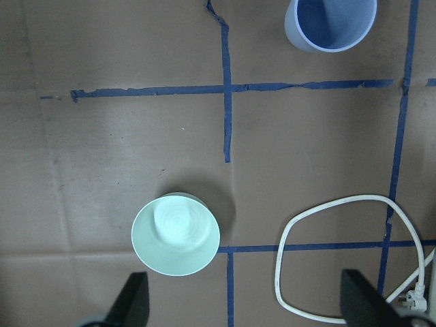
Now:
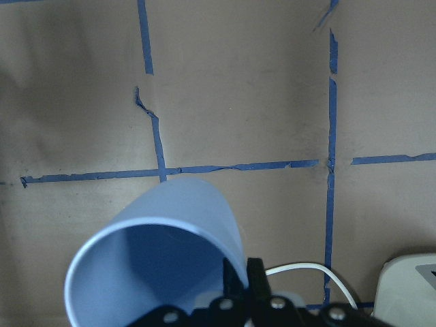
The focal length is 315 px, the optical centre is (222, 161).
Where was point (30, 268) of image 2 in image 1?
[72, 197]
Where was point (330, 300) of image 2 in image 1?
[391, 237]
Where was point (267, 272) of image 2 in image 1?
[329, 204]
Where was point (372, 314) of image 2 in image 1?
[435, 250]
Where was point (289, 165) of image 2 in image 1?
[362, 84]
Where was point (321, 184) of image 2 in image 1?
[394, 107]
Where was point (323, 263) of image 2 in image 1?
[388, 195]
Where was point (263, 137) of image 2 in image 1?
[338, 53]
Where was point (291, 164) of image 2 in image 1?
[365, 83]
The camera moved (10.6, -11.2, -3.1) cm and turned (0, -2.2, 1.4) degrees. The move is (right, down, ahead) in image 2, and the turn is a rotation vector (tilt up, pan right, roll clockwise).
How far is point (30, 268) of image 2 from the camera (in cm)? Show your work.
In image 1: (72, 197)
Lens distortion: small
With the camera's turn undone = (72, 197) rotated by (0, 2.2, -1.4) degrees = (87, 200)
Parallax in y = 200 - 268 = -68 px
Pixels from centre = 200 - 161 = 39 px
Depth = (focal length × move down - pixels from centre × move ahead) / parallax = (315 × (-11.2) - 39 × (-3.1)) / (-68) = (-3528 - (-120.9)) / (-68) = -3407.1 / (-68) = 50.1 cm
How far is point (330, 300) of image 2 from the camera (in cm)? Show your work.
In image 1: (391, 237)
Lens distortion: small
With the camera's turn undone = (391, 237) rotated by (0, 2.2, -1.4) degrees = (409, 234)
Parallax in x = 409 - 330 = 79 px
Pixels from centre = 409 - 222 = 187 px
Depth = (focal length × move right - pixels from centre × move ahead) / parallax = (315 × 10.6 - 187 × (-3.1)) / 79 = (3339 - (-579.7)) / 79 = 3918.7 / 79 = 49.6 cm
